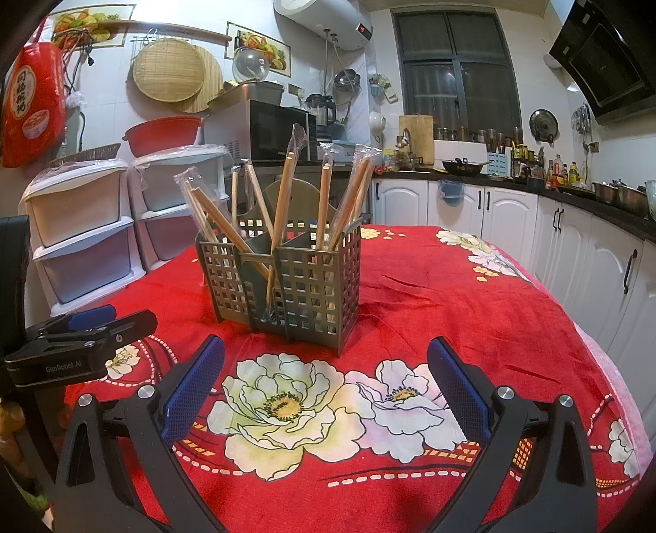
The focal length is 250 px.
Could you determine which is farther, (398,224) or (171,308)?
(398,224)

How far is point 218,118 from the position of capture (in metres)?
0.878

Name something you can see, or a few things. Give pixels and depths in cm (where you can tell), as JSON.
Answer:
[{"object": "dark counter", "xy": [574, 192]}, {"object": "water heater", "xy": [323, 20]}, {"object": "microwave", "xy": [267, 131], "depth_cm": 89.0}]

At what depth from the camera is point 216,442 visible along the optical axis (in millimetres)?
139

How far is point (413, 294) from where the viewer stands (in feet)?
1.020

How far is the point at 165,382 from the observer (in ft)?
0.224

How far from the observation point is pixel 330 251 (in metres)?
0.206

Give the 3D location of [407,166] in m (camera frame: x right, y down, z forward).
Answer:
(0.697, -0.876, 1.944)

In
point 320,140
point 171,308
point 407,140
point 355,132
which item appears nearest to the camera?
point 171,308

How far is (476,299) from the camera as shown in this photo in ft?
0.955

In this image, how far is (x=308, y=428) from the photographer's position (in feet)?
0.518

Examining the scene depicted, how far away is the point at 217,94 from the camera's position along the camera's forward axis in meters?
0.931

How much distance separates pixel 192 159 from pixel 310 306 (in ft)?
2.232

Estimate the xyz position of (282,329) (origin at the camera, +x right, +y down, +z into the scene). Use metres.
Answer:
(-0.047, 0.065, 0.264)

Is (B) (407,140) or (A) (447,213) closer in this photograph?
(A) (447,213)

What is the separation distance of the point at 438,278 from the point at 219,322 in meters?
0.318

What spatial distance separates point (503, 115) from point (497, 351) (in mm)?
2427

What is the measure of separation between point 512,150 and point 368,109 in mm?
1306
